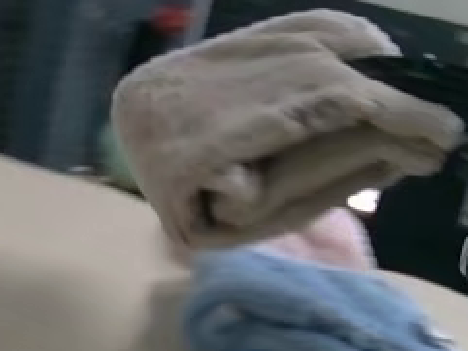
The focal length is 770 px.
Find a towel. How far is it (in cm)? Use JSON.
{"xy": [251, 130], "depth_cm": 33.5}
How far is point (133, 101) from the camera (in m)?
0.384
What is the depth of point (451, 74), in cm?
35.1
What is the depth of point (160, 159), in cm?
35.3
